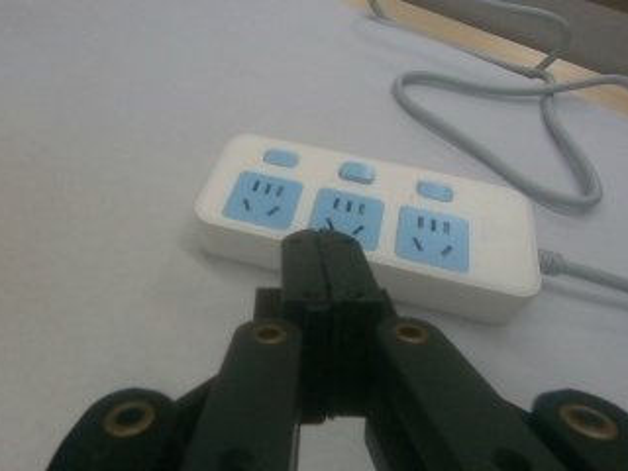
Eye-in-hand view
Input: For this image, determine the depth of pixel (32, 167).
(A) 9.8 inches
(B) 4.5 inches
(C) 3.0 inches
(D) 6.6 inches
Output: A
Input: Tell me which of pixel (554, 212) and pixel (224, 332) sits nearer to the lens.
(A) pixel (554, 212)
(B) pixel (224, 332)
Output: B
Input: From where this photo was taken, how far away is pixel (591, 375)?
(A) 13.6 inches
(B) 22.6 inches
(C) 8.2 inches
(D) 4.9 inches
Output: C
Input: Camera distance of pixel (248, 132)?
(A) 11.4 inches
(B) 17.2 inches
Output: A
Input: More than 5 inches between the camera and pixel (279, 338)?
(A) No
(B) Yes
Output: A
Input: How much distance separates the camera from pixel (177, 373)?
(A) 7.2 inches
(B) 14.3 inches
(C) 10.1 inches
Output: A
